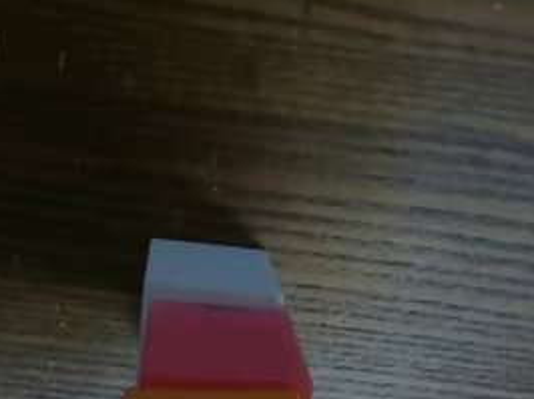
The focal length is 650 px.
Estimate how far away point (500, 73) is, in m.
0.132
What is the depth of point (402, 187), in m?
0.140
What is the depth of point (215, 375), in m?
0.105
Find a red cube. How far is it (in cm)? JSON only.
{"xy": [221, 343], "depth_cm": 11.4}
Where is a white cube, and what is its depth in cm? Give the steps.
Location: (213, 273)
Endpoints: (143, 286), (280, 286)
Size in pixels = 280 - 143 = 137 px
Physical size ≈ 2.7 cm
Distance from the camera = focal length × physical size / size in pixels = 650 × 2.7 / 137 = 12.8 cm
